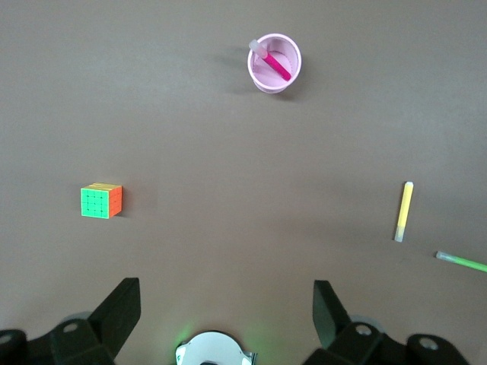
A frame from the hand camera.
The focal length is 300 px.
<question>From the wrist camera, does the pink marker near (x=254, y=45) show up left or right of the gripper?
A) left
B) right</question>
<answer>B</answer>
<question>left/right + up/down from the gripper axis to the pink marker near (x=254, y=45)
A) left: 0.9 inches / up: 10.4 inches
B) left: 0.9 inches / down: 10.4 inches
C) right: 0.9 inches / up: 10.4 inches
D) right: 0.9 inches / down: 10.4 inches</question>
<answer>C</answer>
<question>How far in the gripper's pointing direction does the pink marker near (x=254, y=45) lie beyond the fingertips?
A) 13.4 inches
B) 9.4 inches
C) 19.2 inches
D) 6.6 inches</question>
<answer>A</answer>
